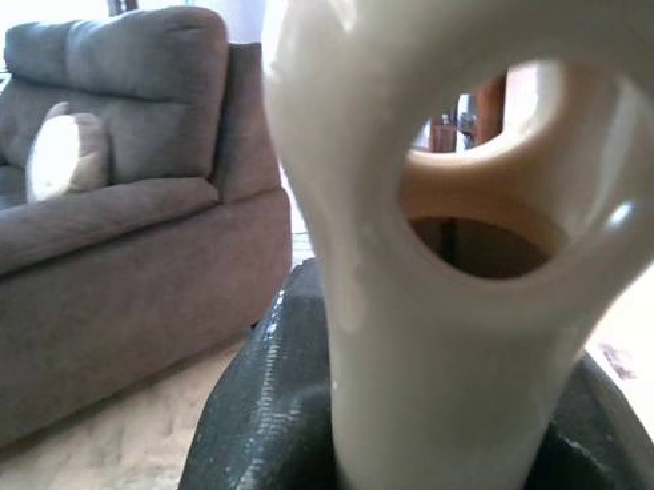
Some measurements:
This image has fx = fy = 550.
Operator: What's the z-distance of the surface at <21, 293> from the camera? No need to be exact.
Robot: 95 centimetres
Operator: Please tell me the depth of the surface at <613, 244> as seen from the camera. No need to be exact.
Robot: 6 centimetres
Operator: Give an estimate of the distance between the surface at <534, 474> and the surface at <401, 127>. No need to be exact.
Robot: 4 centimetres
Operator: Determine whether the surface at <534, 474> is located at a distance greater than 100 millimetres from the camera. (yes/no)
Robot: no
